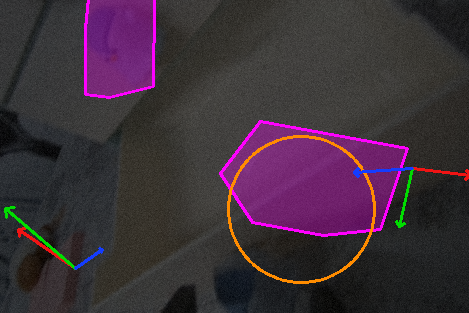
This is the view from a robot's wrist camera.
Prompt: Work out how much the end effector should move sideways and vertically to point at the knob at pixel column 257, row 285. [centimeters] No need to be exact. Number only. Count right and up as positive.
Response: 0, 1

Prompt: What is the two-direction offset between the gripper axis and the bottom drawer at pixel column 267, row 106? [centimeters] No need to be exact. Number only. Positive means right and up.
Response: 1, 4

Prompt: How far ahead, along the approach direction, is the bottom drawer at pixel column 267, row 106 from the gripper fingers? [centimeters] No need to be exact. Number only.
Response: 9

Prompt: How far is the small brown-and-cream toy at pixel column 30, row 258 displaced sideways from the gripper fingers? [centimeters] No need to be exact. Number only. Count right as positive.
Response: -32

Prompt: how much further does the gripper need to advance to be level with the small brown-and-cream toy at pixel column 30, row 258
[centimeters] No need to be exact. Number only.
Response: 20

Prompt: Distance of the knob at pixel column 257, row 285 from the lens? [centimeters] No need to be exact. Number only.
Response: 9

